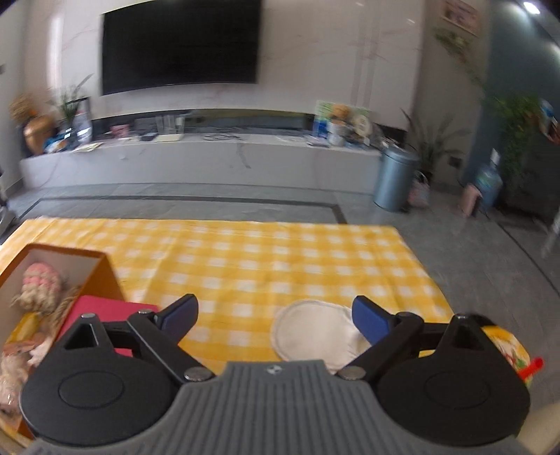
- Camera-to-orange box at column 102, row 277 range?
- 0.29 m.
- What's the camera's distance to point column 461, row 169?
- 1.80 m.
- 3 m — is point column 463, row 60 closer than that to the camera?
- Yep.
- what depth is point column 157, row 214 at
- 1.27 m.
